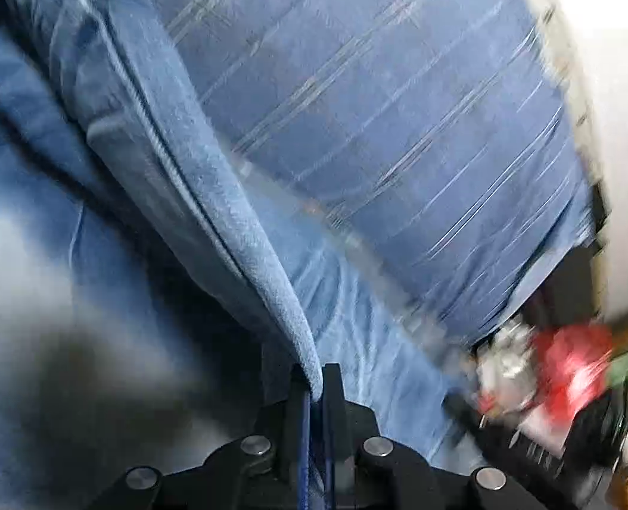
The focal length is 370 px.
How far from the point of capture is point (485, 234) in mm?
562

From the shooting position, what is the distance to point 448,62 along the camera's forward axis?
0.379 meters

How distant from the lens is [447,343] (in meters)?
0.681

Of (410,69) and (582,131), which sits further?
(582,131)

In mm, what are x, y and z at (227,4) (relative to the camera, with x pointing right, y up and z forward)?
(-87, 259, 306)

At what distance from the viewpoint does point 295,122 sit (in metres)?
0.396

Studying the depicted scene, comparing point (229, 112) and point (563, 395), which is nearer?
point (229, 112)

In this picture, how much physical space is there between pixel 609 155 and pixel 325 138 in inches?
33.86

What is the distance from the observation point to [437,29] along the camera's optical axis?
0.352 meters

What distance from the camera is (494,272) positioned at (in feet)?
2.011

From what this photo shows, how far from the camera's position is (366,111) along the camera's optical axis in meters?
0.401

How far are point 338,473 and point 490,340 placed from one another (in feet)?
2.565

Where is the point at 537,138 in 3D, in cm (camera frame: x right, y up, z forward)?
(35.0, 19.0, 48.0)

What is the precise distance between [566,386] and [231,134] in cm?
75.7

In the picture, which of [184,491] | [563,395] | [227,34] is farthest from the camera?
[563,395]

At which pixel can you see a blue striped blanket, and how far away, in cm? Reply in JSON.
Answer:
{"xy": [376, 94], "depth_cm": 39.0}

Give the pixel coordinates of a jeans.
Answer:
(18, 218)

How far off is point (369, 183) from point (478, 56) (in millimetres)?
226

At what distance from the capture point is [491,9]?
13.71 inches
